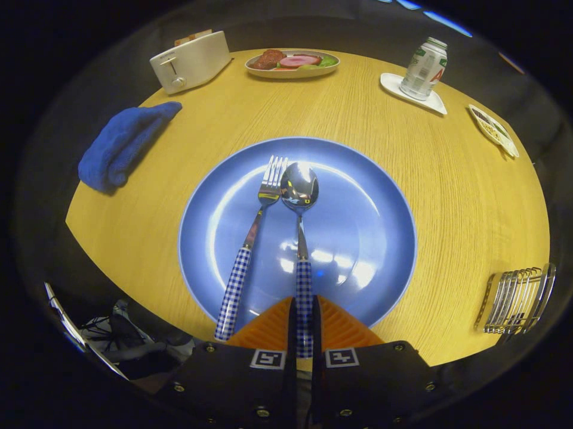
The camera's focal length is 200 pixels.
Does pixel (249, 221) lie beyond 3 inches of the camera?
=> Yes
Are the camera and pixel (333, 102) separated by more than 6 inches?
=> Yes
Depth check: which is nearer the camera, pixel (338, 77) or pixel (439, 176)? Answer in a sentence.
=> The nearer to the camera, of pixel (338, 77) and pixel (439, 176), is pixel (439, 176).
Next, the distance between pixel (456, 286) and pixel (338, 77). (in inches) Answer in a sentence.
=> The estimated distance from pixel (338, 77) to pixel (456, 286) is 17.9 inches.
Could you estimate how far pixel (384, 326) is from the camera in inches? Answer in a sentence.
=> Along the camera's viewing axis, pixel (384, 326) is 5.5 inches out.
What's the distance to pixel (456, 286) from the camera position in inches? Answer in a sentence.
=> Pixel (456, 286) sits 5.5 inches from the camera.
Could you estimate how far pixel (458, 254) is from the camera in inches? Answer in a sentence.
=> From the lens, pixel (458, 254) is about 6.0 inches away.
